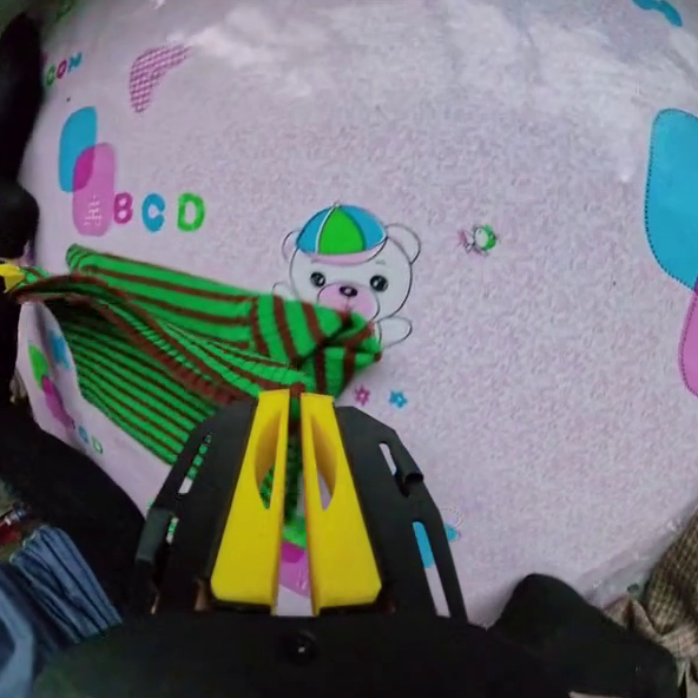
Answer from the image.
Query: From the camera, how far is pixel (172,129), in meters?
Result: Roughly 0.230 m
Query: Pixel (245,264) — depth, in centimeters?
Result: Roughly 24.3 cm
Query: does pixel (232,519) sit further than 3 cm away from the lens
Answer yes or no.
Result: Yes
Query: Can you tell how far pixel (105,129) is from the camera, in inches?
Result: Roughly 10.0 in
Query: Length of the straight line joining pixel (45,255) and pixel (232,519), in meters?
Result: Roughly 0.564 m
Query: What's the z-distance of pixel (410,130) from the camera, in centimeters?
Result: Roughly 17.5 cm
